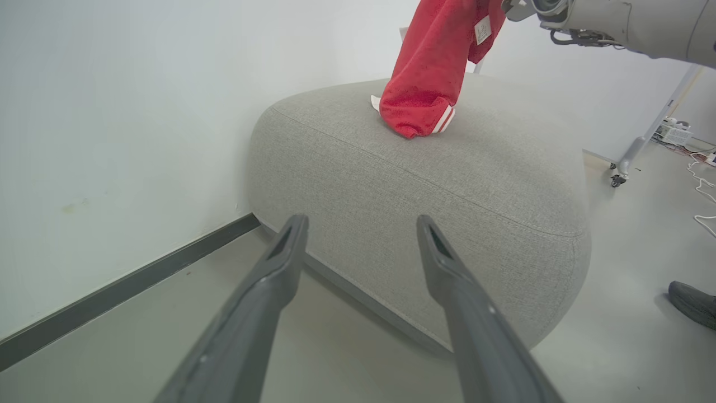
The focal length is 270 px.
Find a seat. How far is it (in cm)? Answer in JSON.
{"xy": [448, 184], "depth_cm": 34.6}
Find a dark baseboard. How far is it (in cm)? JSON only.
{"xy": [129, 285], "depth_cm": 47.8}
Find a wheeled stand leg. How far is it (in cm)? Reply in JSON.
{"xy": [620, 176], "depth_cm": 133.3}
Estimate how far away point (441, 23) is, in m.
0.35
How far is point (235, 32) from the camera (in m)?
0.43
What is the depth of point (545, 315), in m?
0.33
